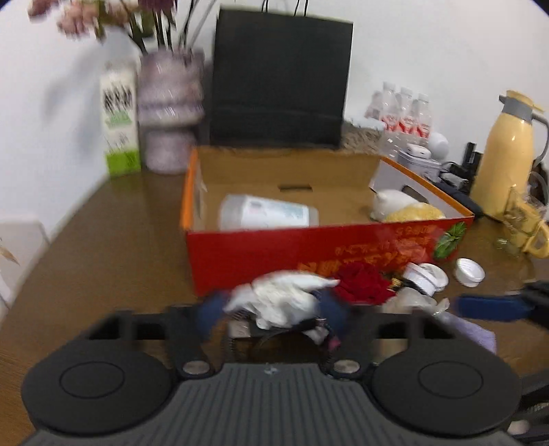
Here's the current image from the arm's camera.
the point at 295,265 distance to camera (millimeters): 209
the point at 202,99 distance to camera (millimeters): 422
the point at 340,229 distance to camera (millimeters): 196
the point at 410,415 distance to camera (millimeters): 37
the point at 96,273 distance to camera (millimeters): 218
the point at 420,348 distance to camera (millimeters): 60
